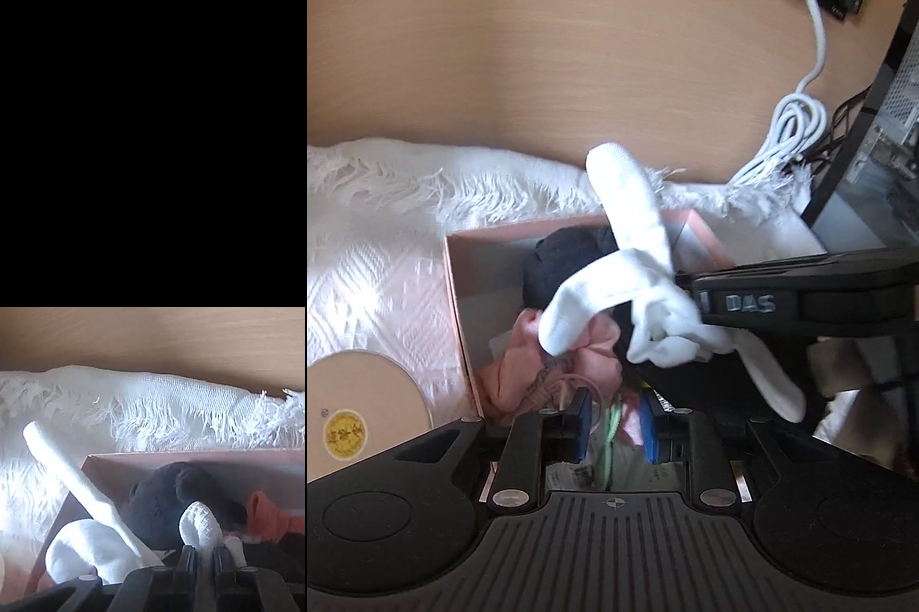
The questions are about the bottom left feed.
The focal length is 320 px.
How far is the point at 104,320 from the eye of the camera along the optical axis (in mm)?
276

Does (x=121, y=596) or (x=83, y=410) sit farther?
(x=83, y=410)

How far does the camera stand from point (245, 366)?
0.249m

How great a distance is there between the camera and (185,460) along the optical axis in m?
0.217

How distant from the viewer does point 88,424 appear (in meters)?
0.304

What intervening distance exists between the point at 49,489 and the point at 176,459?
151 millimetres

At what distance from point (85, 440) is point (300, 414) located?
194 mm

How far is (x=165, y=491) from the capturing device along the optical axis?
0.193 metres

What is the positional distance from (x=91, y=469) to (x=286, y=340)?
0.177 metres

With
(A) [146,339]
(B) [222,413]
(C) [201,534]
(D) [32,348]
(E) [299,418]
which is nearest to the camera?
(C) [201,534]

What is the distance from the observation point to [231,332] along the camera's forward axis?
0.233m

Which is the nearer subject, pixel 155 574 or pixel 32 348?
pixel 155 574

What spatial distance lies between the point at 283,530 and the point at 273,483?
3.3 cm

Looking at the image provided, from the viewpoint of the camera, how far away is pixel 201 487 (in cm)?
19.3

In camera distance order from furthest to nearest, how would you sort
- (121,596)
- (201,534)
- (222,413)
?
(222,413) → (201,534) → (121,596)

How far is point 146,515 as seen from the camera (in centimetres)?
19.2

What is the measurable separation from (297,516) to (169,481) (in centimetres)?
9.5

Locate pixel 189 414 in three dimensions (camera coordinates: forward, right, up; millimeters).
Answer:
(253, 28, 35)

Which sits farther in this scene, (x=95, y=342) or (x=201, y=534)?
(x=95, y=342)

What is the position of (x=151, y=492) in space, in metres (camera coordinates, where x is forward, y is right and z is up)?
(0.199, 0.000, -0.020)

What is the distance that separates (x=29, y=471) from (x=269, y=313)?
0.265 metres

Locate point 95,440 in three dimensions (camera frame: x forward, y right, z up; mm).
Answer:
(304, -53, 18)

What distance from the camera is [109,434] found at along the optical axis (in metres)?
0.299
